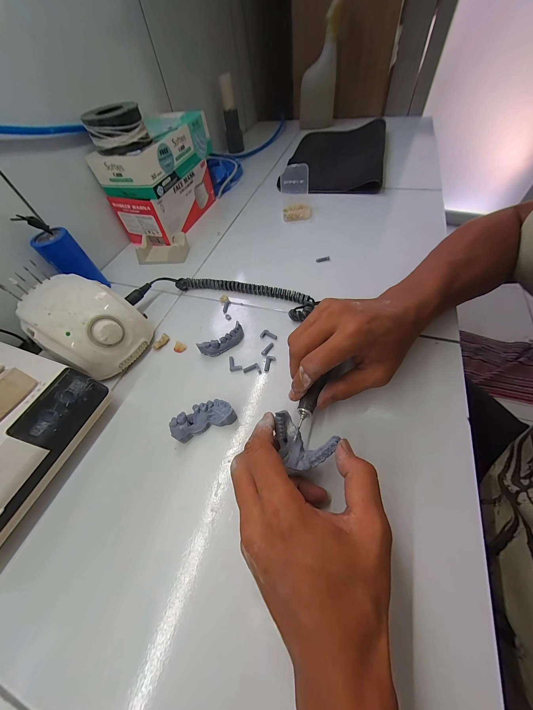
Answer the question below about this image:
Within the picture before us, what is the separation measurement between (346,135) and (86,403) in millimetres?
943

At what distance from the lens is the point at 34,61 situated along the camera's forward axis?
718 millimetres

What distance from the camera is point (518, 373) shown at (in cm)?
96.8

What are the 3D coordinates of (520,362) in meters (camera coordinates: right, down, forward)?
(1.048, 0.030, 0.986)

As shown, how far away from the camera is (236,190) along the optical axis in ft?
1.96

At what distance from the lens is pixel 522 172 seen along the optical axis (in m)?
1.44

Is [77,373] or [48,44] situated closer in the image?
[77,373]

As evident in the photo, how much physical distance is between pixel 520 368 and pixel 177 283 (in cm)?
132.9

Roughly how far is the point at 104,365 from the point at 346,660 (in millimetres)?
328

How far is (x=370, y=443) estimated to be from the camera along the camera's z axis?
0.25m

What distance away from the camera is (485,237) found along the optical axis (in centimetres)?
29.0

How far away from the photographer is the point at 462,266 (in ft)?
0.89

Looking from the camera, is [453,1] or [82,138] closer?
[82,138]

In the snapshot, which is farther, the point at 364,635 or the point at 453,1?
the point at 453,1

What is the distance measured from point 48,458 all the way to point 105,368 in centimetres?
10.6

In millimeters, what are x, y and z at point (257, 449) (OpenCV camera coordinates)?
(-7, 71, 180)

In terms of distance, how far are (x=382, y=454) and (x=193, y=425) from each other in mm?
198

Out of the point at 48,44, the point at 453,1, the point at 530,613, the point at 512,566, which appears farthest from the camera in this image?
the point at 453,1

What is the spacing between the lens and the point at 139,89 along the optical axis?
689 mm

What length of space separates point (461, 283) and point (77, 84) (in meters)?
1.21

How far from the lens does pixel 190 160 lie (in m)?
0.44

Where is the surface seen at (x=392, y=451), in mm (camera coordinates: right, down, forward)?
(128, 98, 244)

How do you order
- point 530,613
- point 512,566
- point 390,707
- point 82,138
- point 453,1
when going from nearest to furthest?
point 390,707 → point 530,613 → point 512,566 → point 82,138 → point 453,1
